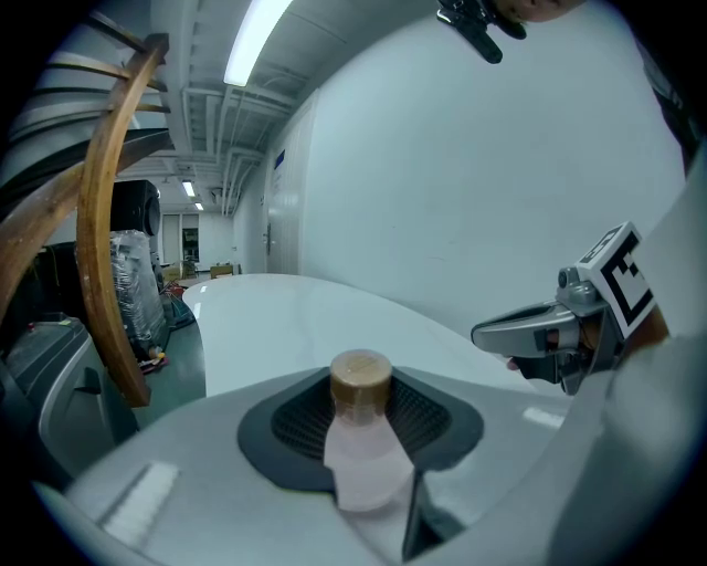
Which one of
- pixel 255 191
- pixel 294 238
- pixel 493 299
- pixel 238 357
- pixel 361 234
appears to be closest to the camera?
pixel 238 357

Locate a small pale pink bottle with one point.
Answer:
[363, 449]

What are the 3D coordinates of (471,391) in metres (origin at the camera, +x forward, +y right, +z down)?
(0.158, 0.139, 0.129)

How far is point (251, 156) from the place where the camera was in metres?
1.64

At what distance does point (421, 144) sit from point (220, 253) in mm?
4827

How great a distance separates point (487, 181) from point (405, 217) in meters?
0.25

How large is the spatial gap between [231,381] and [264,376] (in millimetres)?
47

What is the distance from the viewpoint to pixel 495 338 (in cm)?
13.3

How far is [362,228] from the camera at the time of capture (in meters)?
0.63

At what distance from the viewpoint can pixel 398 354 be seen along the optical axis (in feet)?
0.92

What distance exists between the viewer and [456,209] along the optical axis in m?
0.38

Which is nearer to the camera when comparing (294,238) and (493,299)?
(493,299)

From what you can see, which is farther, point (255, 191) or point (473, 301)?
point (255, 191)

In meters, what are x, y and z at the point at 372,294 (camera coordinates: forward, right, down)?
(0.623, 0.062, 0.034)

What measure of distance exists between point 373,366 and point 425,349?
257mm

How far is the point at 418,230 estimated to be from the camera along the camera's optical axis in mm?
469

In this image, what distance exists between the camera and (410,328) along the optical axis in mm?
375

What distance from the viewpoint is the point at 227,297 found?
0.46 metres
